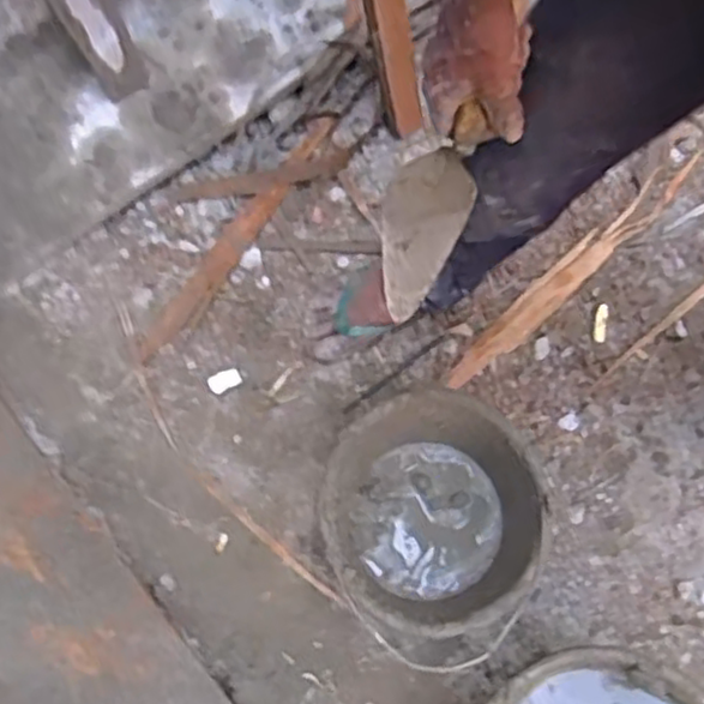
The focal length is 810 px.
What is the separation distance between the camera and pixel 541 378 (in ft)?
4.107

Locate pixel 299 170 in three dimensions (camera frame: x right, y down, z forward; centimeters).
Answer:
(-8.5, -29.3, 134.6)

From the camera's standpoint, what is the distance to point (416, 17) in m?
1.424

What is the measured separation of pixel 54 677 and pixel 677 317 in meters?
1.033

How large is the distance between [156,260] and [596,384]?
716 mm

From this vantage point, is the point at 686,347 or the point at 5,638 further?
the point at 686,347

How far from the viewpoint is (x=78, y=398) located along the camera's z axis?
4.038 ft

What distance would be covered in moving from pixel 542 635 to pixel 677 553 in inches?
9.09

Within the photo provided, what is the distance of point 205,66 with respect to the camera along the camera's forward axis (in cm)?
135.5

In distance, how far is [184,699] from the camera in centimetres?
101.9

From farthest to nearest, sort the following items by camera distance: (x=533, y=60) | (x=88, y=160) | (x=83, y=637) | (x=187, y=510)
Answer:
(x=88, y=160)
(x=187, y=510)
(x=83, y=637)
(x=533, y=60)

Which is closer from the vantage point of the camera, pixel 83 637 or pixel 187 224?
pixel 83 637

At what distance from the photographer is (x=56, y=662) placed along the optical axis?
40.82 inches

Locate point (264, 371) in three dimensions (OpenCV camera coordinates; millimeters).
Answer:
(-134, 30, 1255)

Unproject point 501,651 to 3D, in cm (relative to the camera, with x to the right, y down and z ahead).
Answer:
(21.1, 42.2, 111.9)

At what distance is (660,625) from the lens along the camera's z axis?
1.136 metres

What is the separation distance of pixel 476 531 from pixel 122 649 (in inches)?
19.39

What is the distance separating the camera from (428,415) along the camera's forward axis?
1.050 metres

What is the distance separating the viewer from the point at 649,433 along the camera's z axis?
1.222 metres

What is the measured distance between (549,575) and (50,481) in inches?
28.44

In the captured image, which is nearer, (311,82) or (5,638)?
(5,638)

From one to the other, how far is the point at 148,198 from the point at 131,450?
409 millimetres

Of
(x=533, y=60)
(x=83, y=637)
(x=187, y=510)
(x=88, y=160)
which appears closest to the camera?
(x=533, y=60)
